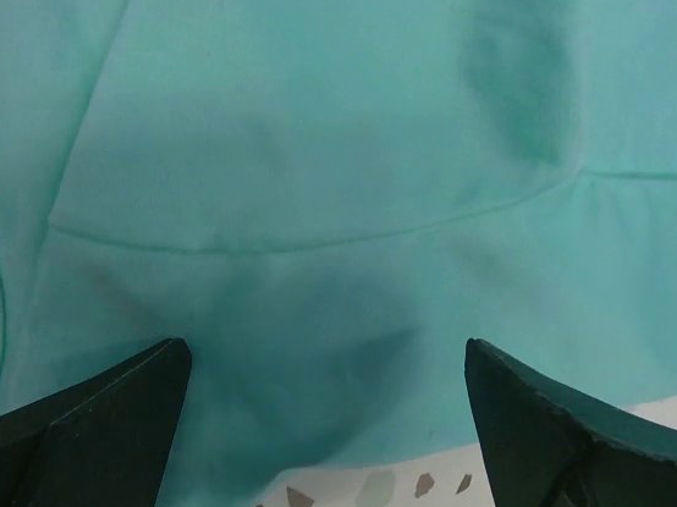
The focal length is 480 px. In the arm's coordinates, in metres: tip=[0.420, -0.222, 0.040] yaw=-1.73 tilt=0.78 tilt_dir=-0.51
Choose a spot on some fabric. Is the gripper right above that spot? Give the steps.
Fabric: pixel (328, 180)
Where the gripper would land: (307, 332)
Gap right in the picture ≈ 0.008 m
Gap up in the picture ≈ 0.054 m
Picture right, in the arm's axes = (cos(yaw), sin(yaw)) = (cos(-1.73), sin(-1.73)) = (-0.159, -0.987)
Picture up, in the arm's axes = (-sin(yaw), cos(yaw)) = (0.987, -0.159)
Move = gap right · picture right + gap up · picture up = 0.008 · (-0.159, -0.987) + 0.054 · (0.987, -0.159) = (0.052, -0.016) m
New position = tip + move = (0.420, -0.222) + (0.052, -0.016) = (0.472, -0.238) m
Length of the move = √(0.052² + (-0.016)²) = 0.054 m
Lined up (within 0.02 m)? 0.054 ≥ 0.02, so no
